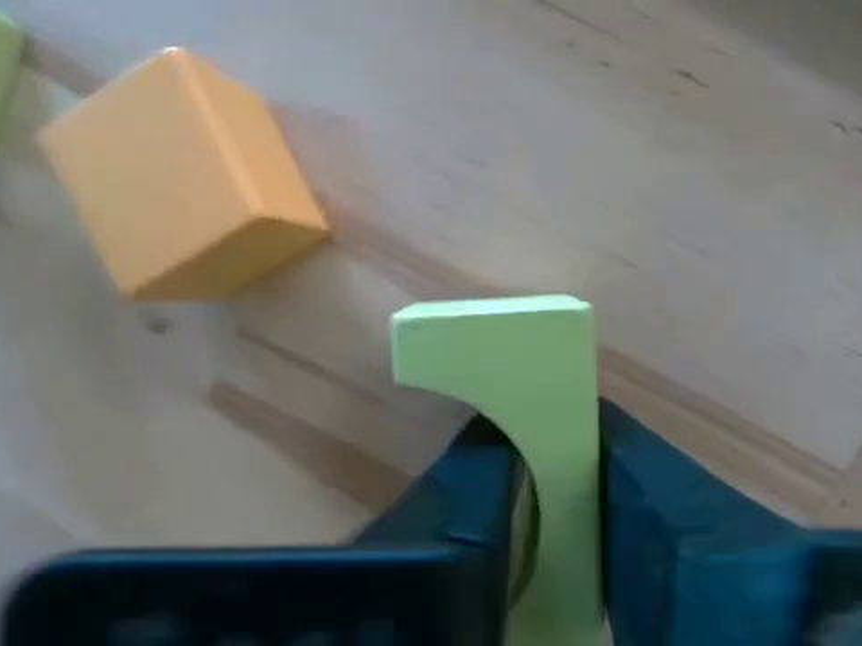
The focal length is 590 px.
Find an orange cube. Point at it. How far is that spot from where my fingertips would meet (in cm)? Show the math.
Where the fingertips would meet: pixel (546, 424), depth ≈ 10.9 cm
Orange cube: pixel (180, 171), depth ≈ 9.0 cm
Ahead = object depth − fingertip depth = 9.0 − 10.9 = -1.9 cm
Right of the fingertips ≈ -5.8 cm
Down from the fingertips ≈ -4.2 cm
Total distance = √(ahead² + right² + down²) = √((-1.9)² + (-5.8)² + (-4.2)²) = 7.4 cm
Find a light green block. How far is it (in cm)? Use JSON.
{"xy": [514, 384], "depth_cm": 8.4}
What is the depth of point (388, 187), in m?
0.12
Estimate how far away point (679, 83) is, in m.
0.11
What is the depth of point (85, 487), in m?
0.13
